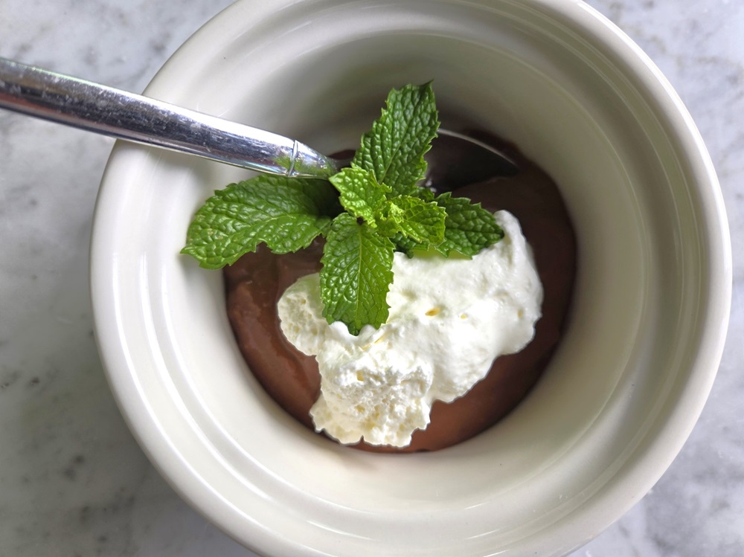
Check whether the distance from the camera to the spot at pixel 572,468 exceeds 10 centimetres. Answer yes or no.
Yes
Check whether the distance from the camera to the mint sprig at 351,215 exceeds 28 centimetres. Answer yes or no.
No
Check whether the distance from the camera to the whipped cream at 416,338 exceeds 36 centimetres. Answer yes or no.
No
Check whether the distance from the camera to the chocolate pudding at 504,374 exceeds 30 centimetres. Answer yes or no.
No
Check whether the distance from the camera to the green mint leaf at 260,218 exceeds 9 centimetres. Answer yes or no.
Yes
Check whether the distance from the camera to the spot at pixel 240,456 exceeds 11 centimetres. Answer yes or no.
Yes
